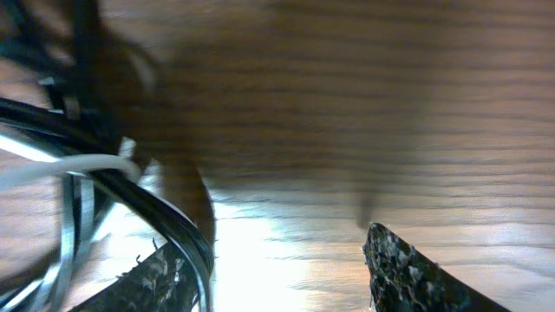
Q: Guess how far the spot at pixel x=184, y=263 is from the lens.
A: Estimated at 0.088 m.
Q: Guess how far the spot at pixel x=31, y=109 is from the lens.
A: Estimated at 0.074 m.
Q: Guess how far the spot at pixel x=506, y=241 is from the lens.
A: Estimated at 0.118 m.
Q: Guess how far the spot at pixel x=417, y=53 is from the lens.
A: Estimated at 0.084 m.
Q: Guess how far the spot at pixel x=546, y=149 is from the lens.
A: Estimated at 0.103 m.
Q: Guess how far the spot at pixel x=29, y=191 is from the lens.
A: Estimated at 0.083 m.
